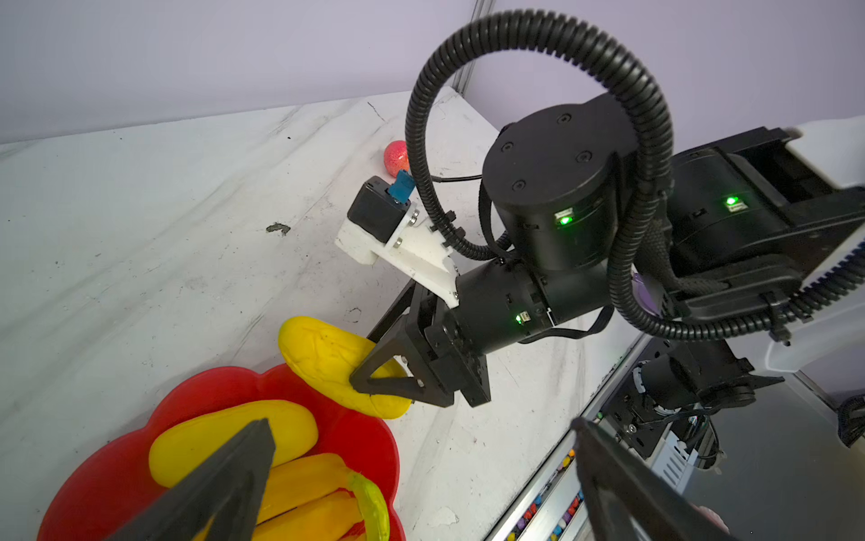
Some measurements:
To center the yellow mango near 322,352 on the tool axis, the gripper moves 7.9 centimeters left and 7.6 centimeters down.
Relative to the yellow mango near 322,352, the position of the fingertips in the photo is lower.
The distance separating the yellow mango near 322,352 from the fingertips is 16.8 centimeters.
